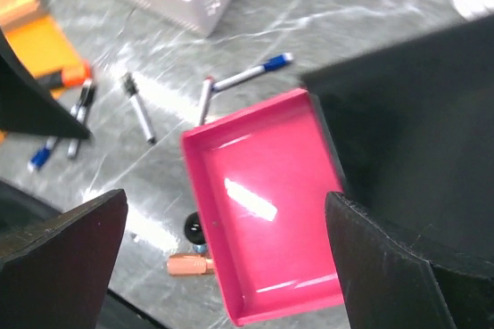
Question: How far does the hand need to go straight ahead to be even with the tray at (261, 172)? No need to be exact.
Answer: 12 cm

